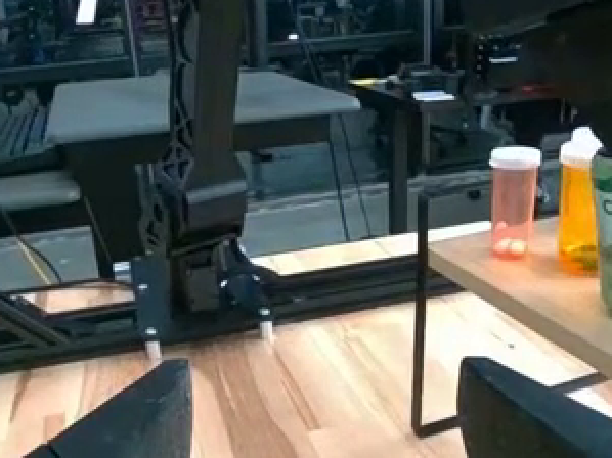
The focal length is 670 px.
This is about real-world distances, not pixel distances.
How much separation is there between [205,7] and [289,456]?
329 mm

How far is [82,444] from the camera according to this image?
0.233ft

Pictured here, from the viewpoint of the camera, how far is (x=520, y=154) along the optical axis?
377 mm

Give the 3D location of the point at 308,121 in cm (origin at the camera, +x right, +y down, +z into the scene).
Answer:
(0.2, -16.2, 102.2)

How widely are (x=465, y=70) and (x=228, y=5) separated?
6.012 ft

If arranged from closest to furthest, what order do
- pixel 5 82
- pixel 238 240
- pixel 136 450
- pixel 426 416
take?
pixel 136 450 < pixel 426 416 < pixel 238 240 < pixel 5 82

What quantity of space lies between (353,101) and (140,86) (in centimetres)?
46.6

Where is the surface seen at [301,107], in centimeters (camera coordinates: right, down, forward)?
(-0.8, -18.6, 103.2)

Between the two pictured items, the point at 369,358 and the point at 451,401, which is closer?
the point at 451,401

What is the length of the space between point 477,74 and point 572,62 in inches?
78.55

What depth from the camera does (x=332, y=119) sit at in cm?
103.8

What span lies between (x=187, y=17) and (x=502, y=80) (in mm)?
1849

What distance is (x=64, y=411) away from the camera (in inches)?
19.83

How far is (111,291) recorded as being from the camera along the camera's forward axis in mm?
699

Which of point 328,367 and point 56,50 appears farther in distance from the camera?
point 56,50

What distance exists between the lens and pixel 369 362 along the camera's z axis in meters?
0.554

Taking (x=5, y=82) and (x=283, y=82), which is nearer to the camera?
(x=283, y=82)

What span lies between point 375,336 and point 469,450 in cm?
50.3

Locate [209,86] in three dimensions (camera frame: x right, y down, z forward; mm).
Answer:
(-77, -112, 530)

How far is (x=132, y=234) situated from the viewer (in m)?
0.938

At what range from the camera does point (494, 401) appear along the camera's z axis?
91 mm

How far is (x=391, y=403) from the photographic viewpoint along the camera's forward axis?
498 millimetres

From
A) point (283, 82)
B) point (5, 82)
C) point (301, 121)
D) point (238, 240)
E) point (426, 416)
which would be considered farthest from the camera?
point (5, 82)
